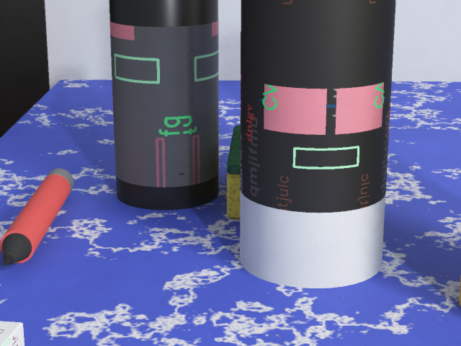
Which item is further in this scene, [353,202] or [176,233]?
[176,233]

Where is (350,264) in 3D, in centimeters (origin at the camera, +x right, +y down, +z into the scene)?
(6.0, 4.6, 45.9)

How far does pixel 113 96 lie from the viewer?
1.886 feet

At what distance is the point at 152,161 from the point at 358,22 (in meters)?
0.187

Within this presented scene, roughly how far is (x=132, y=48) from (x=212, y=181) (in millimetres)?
99

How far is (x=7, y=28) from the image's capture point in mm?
3420

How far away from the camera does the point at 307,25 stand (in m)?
0.421

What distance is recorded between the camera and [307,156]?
0.439 m

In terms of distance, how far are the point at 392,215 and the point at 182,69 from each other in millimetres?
156

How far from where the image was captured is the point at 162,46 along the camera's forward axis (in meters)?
0.542

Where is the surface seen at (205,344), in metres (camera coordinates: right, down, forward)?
(-0.011, 0.075, 0.402)

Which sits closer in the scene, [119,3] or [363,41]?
[363,41]

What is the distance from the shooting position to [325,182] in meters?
0.443

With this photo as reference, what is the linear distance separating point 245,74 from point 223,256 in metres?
0.105

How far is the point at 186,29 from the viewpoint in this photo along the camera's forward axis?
1.781 ft

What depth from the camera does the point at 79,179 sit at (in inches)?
24.96

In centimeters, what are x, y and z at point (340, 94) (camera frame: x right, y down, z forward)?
(5.2, -3.7, 43.1)

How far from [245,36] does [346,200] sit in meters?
0.094

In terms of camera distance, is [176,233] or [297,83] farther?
[176,233]

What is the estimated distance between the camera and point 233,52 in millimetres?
960

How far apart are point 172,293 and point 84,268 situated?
0.057 metres
